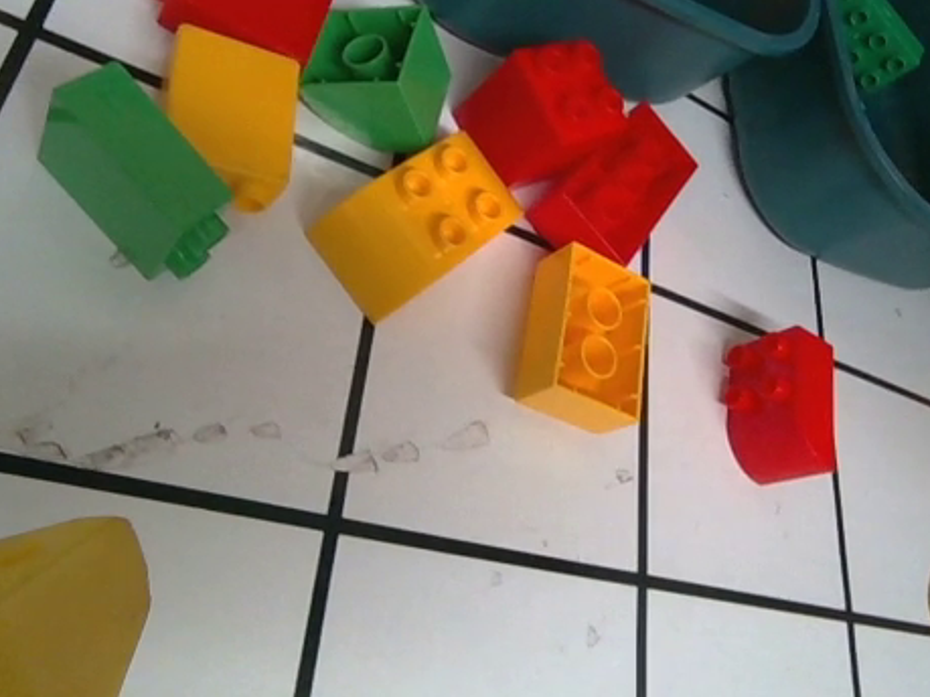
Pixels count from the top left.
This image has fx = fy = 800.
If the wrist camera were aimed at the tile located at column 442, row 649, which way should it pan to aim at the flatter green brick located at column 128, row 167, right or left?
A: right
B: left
B
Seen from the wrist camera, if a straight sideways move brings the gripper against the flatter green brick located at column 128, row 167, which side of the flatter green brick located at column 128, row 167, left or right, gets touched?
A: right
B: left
A
